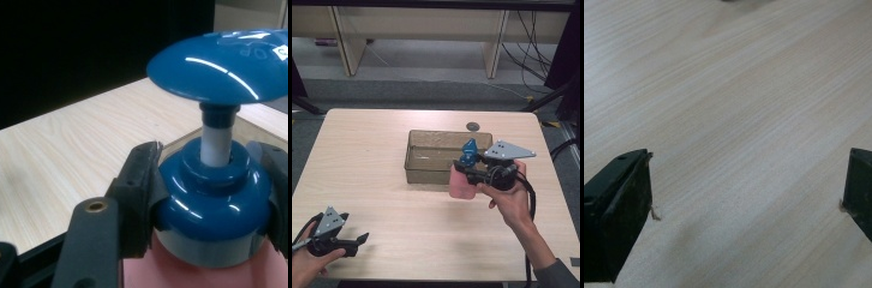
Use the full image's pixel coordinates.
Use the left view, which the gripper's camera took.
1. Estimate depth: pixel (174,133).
45.3 cm
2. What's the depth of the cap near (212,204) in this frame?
6.2 cm
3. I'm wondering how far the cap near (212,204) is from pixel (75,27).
100.1 cm
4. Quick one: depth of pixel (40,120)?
53.6 cm
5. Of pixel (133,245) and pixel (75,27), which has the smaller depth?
Pixel (133,245)
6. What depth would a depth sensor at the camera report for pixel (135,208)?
6.9 cm
